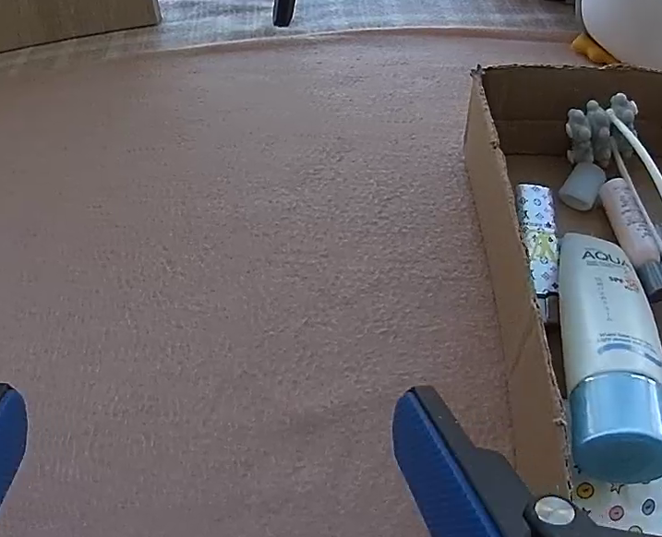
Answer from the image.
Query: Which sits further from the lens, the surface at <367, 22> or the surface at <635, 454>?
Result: The surface at <367, 22>.
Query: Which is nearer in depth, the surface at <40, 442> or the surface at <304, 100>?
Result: The surface at <40, 442>.
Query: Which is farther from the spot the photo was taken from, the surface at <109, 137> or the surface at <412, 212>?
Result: The surface at <109, 137>.
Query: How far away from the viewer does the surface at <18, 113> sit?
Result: 15.5 inches.
